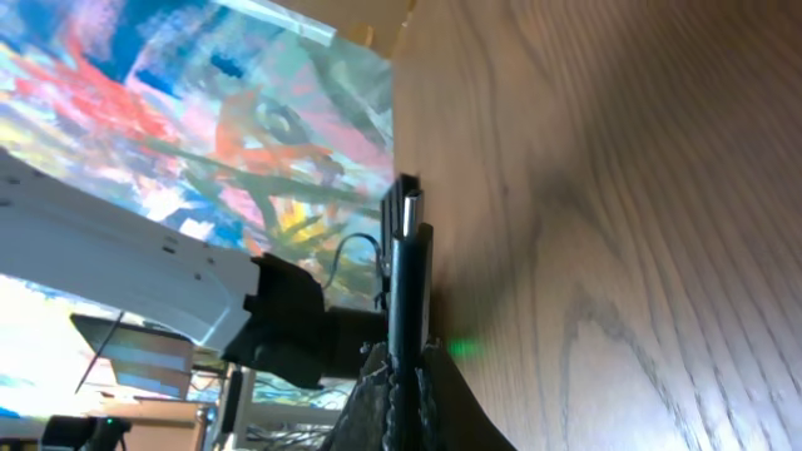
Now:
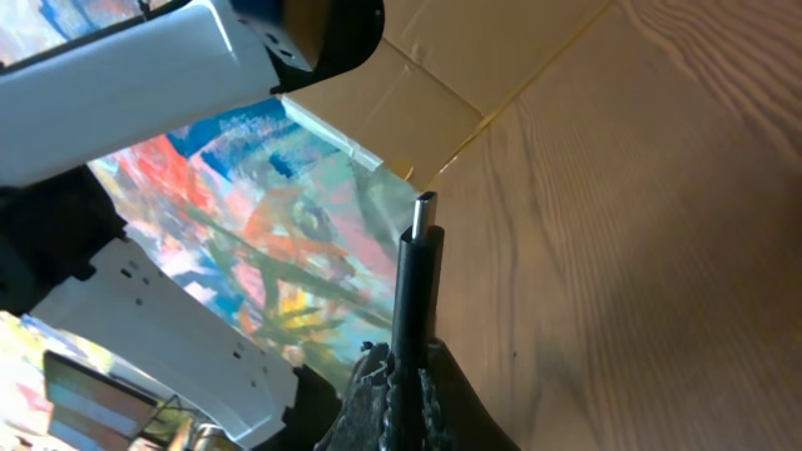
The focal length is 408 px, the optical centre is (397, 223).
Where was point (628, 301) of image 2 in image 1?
[635, 72]
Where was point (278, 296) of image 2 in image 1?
[275, 213]
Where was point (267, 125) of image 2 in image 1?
[192, 18]
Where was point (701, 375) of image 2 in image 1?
[746, 124]
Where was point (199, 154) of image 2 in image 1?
[134, 75]
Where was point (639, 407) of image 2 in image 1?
[662, 194]
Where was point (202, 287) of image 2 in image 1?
[197, 222]
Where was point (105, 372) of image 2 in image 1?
[140, 322]
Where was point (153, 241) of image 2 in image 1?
[129, 186]
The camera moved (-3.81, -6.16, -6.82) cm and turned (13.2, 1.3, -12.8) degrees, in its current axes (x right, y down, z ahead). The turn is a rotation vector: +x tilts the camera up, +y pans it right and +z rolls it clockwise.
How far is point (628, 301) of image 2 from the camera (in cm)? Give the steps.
Same point in image 1: (635, 72)
Lens distortion: small
With the camera's turn undone = (635, 72) rotated by (-13.2, -1.3, 12.8) degrees = (629, 224)
Disparity in y = 224 - 301 = -77 px
Pixels from centre = 224 - 223 = 1 px
Depth = (focal length × move down - pixels from centre × move ahead) / disparity = (408 × (-6.16) - 1 × (-6.82)) / (-77) = (-2513.28 - (-6.82)) / (-77) = -2506.46 / (-77) = 32.6 cm
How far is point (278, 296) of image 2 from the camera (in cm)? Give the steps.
Same point in image 1: (275, 213)
Lens distortion: small
With the camera's turn undone = (275, 213) rotated by (-13.2, -1.3, 12.8) degrees = (258, 279)
Disparity in x = 258 - 278 = -20 px
Pixels from centre = 258 - 397 = -139 px
Depth = (focal length × move right - pixels from centre × move ahead) / disparity = (408 × (-3.81) - (-139) × (-6.82)) / (-20) = (-1554.48 - 947.98) / (-20) = -2502.46 / (-20) = 125.1 cm
